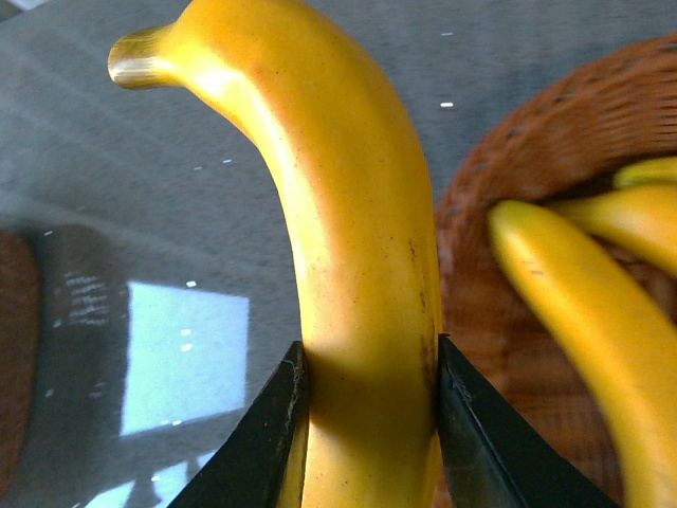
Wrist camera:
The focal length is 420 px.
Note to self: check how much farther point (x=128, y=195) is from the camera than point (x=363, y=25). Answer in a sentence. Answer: My estimate is 55 millimeters.
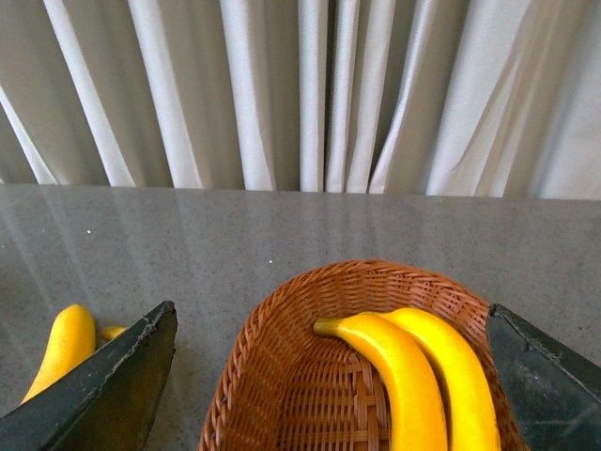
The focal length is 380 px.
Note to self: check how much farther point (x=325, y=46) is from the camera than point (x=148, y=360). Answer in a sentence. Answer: My estimate is 451 millimeters.
